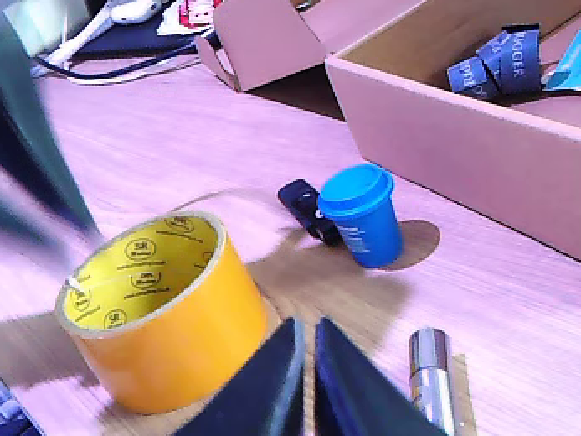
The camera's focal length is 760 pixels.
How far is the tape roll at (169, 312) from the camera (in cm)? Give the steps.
Physical span ≈ 8.0 cm
Edges: (89, 364), (243, 263)
Span in pixels = √((243 - 89)² + (364 - 263)²) = 184 px
Depth = focal length × physical span / span in pixels = 760 × 8.0 / 184 = 33.0 cm
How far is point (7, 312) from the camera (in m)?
0.469
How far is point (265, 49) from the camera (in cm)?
54.4
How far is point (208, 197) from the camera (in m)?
0.498
